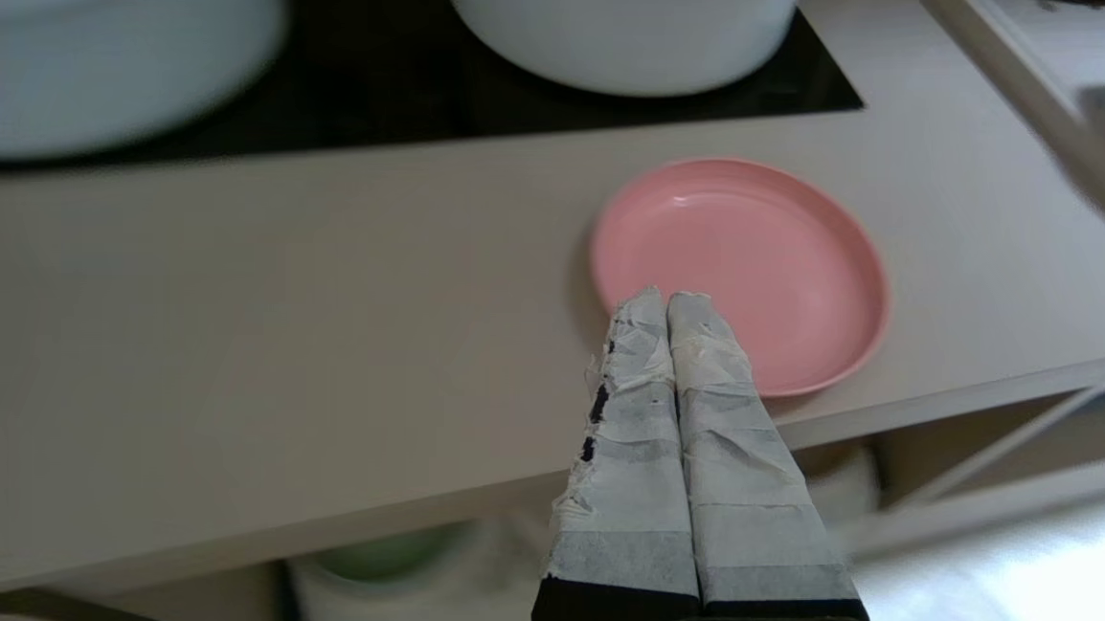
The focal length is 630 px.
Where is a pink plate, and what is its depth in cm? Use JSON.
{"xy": [721, 229], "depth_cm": 45.5}
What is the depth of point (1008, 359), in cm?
43.5
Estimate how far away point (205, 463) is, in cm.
32.8
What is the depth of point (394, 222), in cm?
42.3
